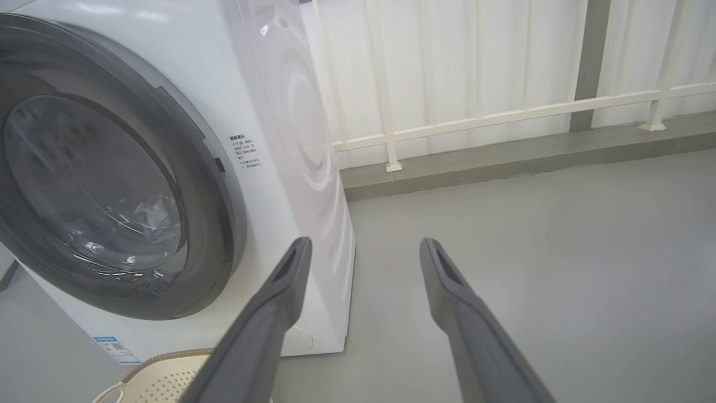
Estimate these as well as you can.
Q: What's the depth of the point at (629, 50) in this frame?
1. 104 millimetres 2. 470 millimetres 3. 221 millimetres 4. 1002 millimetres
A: 4
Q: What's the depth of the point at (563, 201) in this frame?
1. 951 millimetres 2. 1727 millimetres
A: 1
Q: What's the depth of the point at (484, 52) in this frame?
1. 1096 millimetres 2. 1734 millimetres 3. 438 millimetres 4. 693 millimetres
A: 1
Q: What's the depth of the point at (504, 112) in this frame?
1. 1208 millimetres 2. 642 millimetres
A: 1
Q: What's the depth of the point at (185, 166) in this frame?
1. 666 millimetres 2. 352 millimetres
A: 2
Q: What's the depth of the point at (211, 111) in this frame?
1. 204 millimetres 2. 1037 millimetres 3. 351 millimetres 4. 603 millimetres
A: 3
